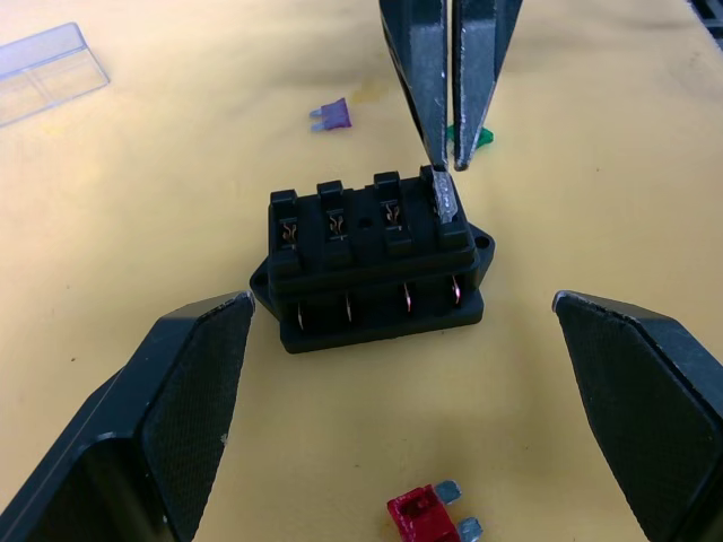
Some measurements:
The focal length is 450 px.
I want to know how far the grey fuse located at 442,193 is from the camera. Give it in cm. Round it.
It's about 13 cm away.
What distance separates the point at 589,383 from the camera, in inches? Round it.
Close to 3 in.
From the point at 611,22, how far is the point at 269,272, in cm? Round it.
Just about 21 cm.
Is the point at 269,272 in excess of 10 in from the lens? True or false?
false
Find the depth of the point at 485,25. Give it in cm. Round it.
10 cm from the camera.
